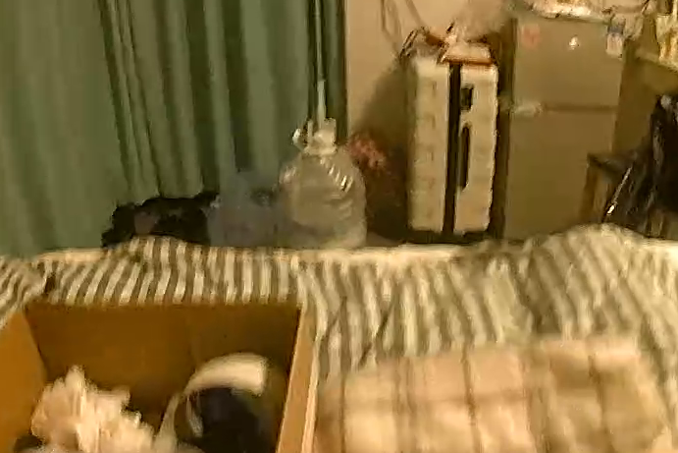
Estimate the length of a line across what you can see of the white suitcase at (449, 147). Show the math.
Real size: about 27.7 cm
Edge pixels: (410, 147), (495, 147)
Size in the image = 495 - 410 = 85 px
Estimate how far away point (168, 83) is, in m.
2.23
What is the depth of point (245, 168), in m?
2.39
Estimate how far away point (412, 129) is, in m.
1.88
